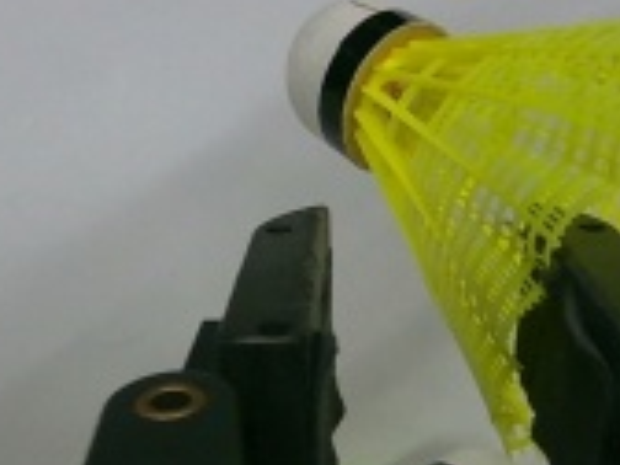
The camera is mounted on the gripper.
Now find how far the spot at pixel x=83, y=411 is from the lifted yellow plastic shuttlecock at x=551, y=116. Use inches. It comes to 5.9 in.
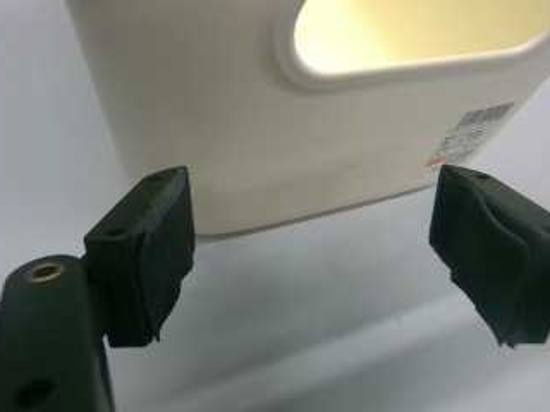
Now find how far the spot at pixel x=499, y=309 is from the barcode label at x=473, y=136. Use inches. It comes to 3.5 in.
